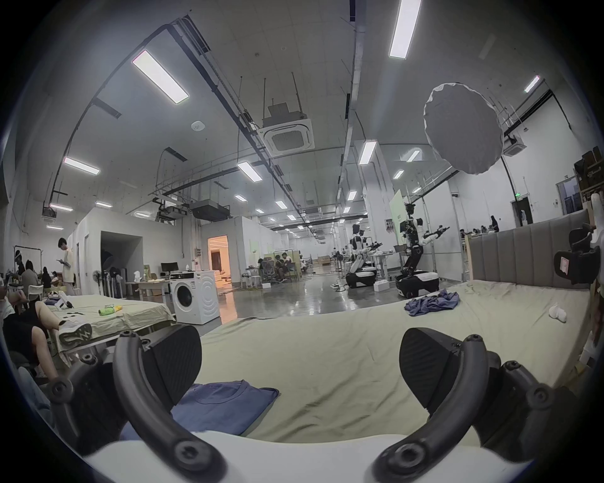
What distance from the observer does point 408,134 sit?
5.624m

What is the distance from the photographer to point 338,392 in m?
0.364

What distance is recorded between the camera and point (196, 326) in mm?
2216

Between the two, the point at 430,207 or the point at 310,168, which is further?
the point at 310,168

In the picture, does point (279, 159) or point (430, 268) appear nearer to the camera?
point (430, 268)

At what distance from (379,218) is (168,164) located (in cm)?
865.6

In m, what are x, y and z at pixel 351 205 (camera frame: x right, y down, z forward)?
(2.411, -1.802, 8.401)

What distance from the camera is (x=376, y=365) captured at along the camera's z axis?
459 millimetres

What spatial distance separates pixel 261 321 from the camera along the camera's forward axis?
43.71 inches

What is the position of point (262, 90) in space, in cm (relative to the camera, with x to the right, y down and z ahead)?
(-104.9, -401.6, 353.5)

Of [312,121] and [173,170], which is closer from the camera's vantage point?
[312,121]

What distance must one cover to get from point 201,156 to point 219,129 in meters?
1.667

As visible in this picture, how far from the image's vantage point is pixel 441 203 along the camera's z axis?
2563mm

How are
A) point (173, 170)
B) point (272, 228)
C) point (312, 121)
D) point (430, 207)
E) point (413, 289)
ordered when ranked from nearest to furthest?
1. point (413, 289)
2. point (430, 207)
3. point (312, 121)
4. point (173, 170)
5. point (272, 228)

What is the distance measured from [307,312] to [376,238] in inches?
171.86

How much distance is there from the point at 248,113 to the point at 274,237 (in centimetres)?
550.6

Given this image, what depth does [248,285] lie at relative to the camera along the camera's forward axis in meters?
6.683

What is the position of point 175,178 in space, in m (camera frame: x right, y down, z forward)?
(-5.591, -2.829, 6.299)

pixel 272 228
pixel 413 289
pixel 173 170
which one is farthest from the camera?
pixel 272 228

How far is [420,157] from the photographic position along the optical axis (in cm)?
681.6

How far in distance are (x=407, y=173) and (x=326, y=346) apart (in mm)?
9756

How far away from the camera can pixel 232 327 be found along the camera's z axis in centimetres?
102.1

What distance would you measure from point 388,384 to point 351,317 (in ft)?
2.148
